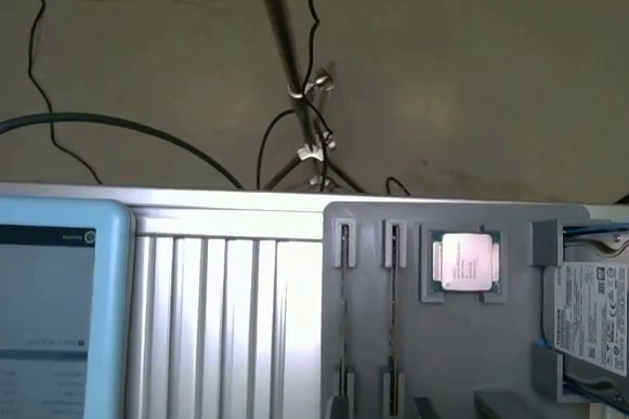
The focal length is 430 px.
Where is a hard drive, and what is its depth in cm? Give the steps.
Location: (617, 321)
Edges: (618, 232), (618, 407)
Size in the image = 407 - 232 = 175 px
Physical size ~ 10.0 cm
Distance from the camera = focal length * physical size / size in the image = 430 * 10.0 / 175 = 24.6 cm
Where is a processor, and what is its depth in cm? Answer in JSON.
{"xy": [466, 264], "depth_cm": 31.2}
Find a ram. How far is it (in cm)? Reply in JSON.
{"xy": [392, 310], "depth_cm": 32.1}
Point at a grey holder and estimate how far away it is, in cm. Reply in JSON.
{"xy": [466, 353], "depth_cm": 32.4}
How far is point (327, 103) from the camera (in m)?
1.18
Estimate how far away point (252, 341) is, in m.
0.33
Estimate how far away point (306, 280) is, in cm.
33.0
